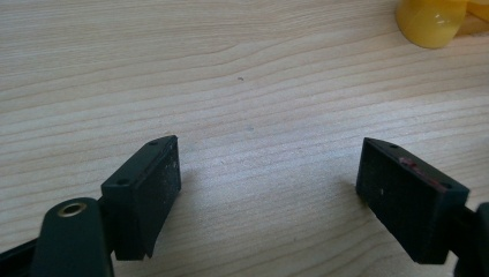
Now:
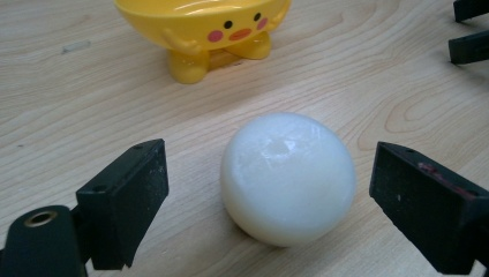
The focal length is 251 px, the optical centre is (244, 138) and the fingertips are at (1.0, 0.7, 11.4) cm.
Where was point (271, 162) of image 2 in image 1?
out of view
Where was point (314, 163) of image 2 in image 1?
out of view
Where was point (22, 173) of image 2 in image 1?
[246, 109]
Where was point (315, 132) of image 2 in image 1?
out of view
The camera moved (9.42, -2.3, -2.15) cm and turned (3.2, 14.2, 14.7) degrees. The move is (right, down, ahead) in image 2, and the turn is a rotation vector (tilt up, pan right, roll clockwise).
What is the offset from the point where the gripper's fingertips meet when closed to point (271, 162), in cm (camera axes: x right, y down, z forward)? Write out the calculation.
Match in image 1: out of view, so can't triangulate
Depth by eye ~ 11.3 cm
Right of the camera = (x - centre x) * depth / focal length = (271 - 244) * 11.3 / 251 = 1.2 cm
Down from the camera = (y - centre y) * depth / focal length = (162 - 138) * 11.3 / 251 = 1.1 cm
Offset = (right, down, depth) - fingertips = (1.2, 1.1, 11.3) - (1.0, 0.7, 11.4) = (0.2, 0.4, -0.1) cm
Between the fingers? yes
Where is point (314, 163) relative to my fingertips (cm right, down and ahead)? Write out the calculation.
Match in image 1: out of view, so can't triangulate
Depth by eye ~ 11.4 cm
Right of the camera = (x - centre x) * depth / focal length = (314 - 244) * 11.4 / 251 = 3.2 cm
Down from the camera = (y - centre y) * depth / focal length = (163 - 138) * 11.4 / 251 = 1.1 cm
Offset = (right, down, depth) - fingertips = (3.2, 1.1, 11.4) - (1.0, 0.7, 11.4) = (2.2, 0.4, 0.0) cm
Between the fingers? maybe
